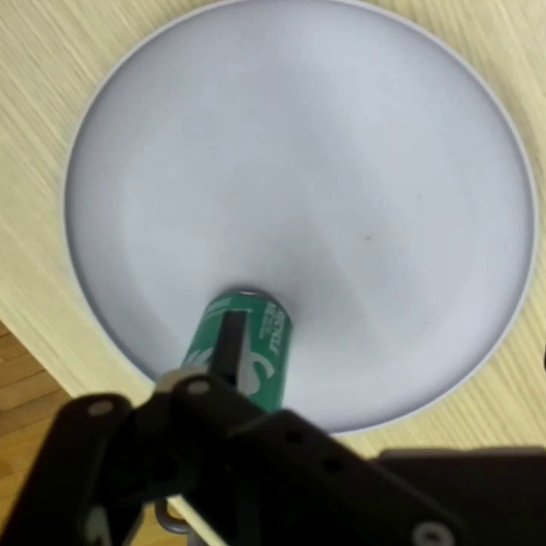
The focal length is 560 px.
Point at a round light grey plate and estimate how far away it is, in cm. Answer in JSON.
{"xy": [301, 190], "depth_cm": 30.7}
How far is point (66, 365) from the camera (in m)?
0.376
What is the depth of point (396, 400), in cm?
35.7
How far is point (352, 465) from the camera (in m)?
0.086
